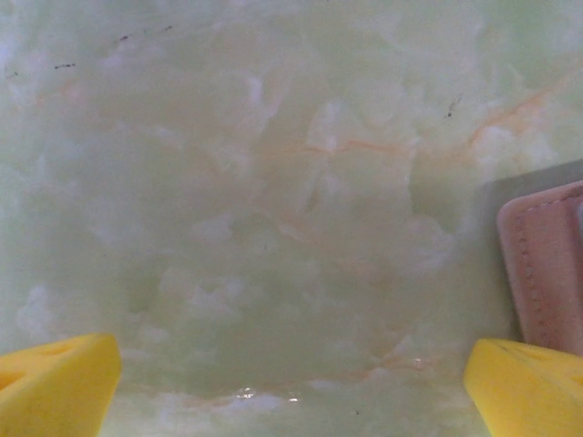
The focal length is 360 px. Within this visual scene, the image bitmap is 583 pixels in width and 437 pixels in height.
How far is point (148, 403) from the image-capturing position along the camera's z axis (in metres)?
0.10

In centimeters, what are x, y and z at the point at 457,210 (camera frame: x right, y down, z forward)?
(4.1, -0.2, 8.8)

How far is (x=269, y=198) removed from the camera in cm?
9.1

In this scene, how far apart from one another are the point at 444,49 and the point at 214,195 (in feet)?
0.22

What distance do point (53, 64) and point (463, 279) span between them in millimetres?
118

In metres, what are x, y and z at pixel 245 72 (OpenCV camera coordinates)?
(-0.011, -0.036, 0.088)

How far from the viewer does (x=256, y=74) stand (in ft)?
0.29

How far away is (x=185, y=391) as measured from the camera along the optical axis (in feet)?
0.32

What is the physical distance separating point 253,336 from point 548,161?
8.6 cm

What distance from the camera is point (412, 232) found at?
0.09 metres

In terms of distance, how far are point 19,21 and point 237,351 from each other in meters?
0.10

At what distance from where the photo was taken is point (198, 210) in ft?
0.30

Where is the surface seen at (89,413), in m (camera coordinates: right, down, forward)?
(-0.047, 0.045, 0.082)

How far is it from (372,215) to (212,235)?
41 millimetres

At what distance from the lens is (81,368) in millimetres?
79

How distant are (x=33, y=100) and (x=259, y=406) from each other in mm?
101

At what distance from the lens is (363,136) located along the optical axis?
88 mm

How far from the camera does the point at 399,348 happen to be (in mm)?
93
